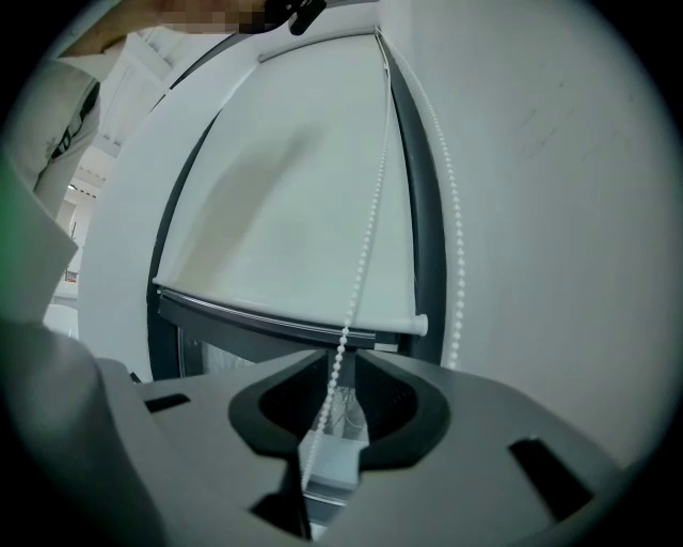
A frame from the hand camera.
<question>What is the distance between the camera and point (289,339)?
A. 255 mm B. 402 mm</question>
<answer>A.</answer>
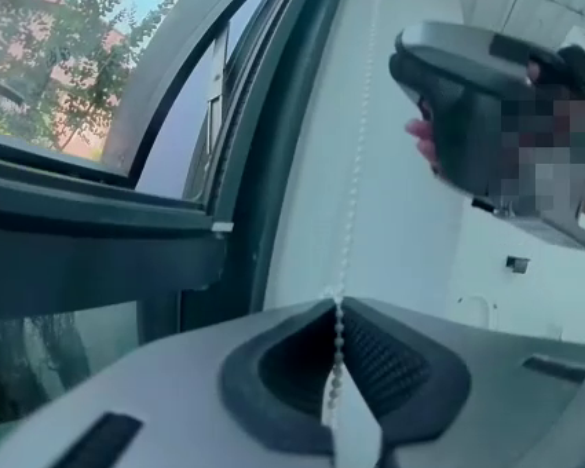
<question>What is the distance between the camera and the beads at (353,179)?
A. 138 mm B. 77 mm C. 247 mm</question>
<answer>C.</answer>
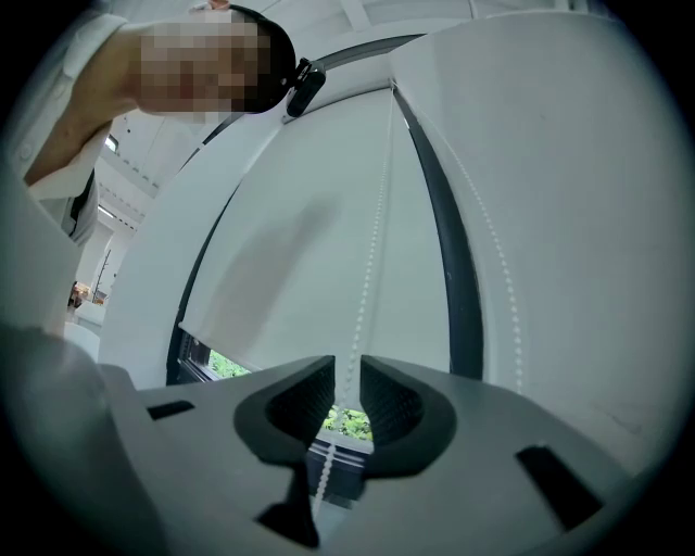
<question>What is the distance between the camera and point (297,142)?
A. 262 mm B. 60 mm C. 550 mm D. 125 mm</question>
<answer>C.</answer>
